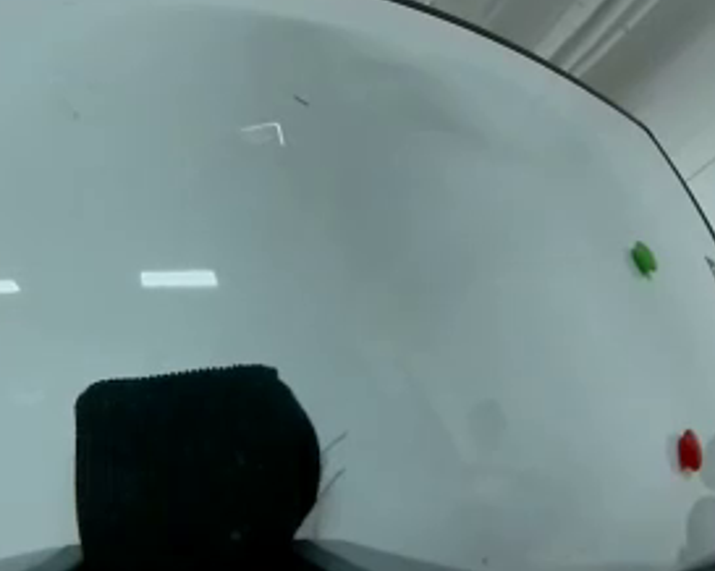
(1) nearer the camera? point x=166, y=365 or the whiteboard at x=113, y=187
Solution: I'd say point x=166, y=365.
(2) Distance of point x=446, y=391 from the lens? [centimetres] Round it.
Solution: It's about 17 centimetres away.
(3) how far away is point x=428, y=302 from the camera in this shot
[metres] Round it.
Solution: Around 0.19 metres.
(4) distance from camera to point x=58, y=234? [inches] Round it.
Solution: Point x=58, y=234 sits about 5 inches away.
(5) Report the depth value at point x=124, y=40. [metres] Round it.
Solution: Looks like 0.20 metres.
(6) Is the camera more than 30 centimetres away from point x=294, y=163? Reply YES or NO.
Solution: NO
